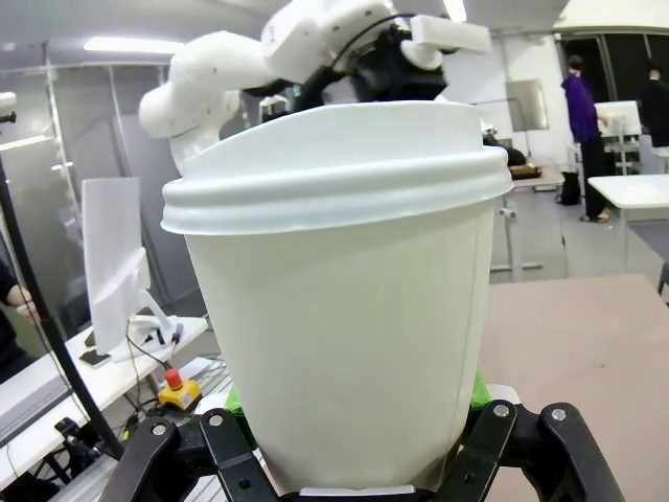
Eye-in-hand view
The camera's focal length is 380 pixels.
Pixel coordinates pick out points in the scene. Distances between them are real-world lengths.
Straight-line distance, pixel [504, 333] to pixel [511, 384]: 5.5 inches.
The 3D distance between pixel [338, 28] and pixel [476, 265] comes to 12.1 inches.
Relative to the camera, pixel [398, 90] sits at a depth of 12.2 inches.
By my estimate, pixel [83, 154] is 98.6 inches from the camera.
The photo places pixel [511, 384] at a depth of 18.4 inches.
